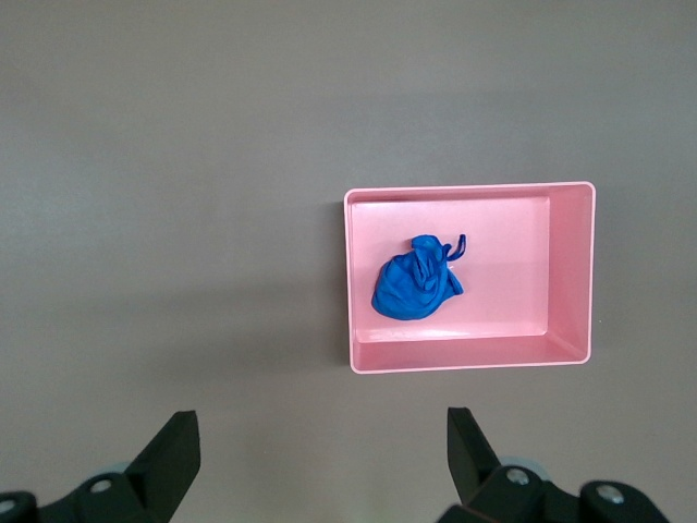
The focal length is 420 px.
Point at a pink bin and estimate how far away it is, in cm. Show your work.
Position in the image: (467, 362)
Endpoints: (348, 281), (592, 274)
Span in pixels = √((592 − 348)² + (281 − 274)²) = 244 px
Actual span ≈ 33.4 cm
Distance = focal length × actual span / span in pixels = 420 × 33.4 / 244 = 57.5 cm
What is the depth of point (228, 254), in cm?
63.3
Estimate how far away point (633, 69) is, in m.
0.61
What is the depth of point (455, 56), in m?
0.60
